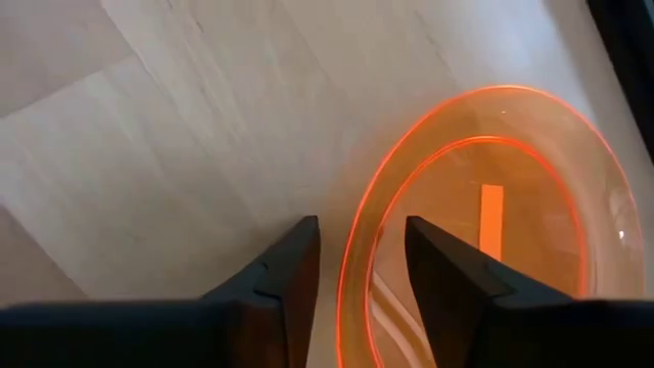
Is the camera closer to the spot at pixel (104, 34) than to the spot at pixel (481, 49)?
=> Yes
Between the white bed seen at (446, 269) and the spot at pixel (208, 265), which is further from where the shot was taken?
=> No white bed in view, so I can't say.
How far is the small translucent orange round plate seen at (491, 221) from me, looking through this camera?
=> 0.144 meters
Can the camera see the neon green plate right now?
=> No
